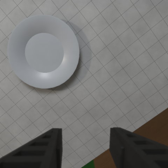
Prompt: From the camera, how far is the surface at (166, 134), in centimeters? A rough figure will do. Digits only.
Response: 123

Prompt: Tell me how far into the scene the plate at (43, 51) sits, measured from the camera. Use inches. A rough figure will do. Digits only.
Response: 12

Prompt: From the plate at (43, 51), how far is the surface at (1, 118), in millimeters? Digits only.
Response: 191

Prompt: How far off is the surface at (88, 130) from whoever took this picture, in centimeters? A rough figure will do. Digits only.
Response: 35

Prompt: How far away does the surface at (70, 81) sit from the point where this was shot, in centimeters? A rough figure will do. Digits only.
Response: 32

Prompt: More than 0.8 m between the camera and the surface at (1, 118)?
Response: No

